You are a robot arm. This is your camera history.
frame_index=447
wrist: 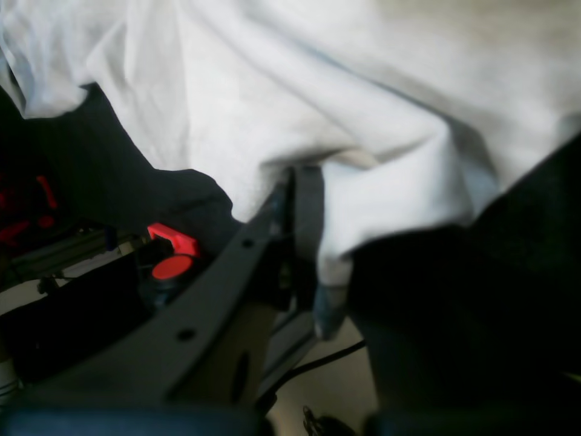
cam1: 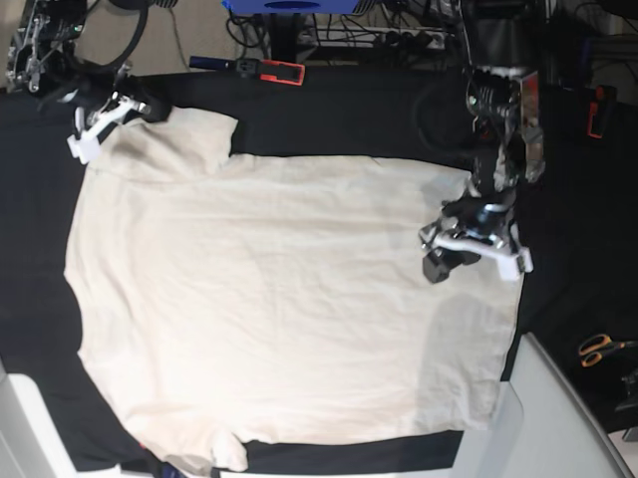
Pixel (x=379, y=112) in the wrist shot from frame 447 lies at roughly 9.0 cm from the camera.
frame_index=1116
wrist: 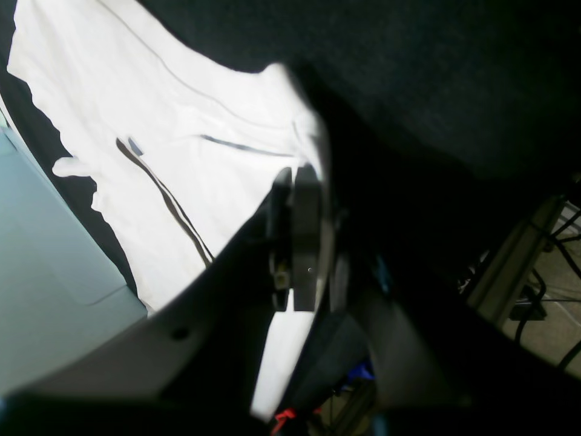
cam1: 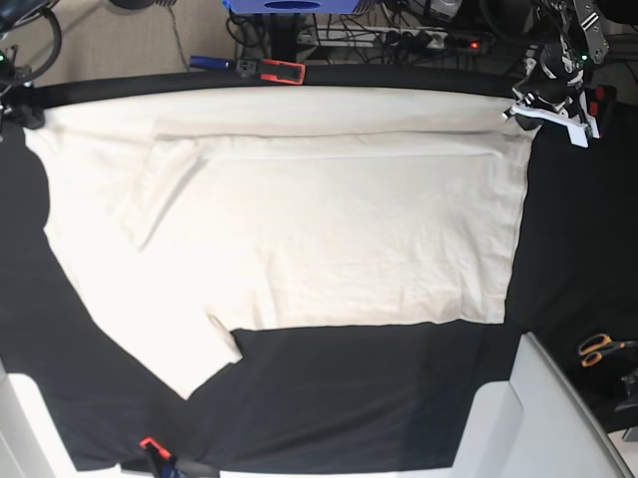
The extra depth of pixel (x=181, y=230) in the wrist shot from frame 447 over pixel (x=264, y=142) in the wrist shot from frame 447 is 11.7 cm.
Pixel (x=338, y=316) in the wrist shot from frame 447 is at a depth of 9.1 cm.
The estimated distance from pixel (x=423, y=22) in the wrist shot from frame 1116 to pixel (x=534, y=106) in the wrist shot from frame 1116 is 3.3 cm.
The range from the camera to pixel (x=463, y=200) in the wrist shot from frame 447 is 7.7 cm.
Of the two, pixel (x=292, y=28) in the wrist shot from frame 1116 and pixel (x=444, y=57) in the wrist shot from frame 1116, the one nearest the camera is pixel (x=444, y=57) in the wrist shot from frame 1116.
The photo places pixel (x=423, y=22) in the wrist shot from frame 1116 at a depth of 7.8 cm.
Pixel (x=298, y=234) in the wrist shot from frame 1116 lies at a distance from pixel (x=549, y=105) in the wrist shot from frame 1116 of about 6.8 cm.
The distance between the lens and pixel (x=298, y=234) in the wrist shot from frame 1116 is 8.8 cm.
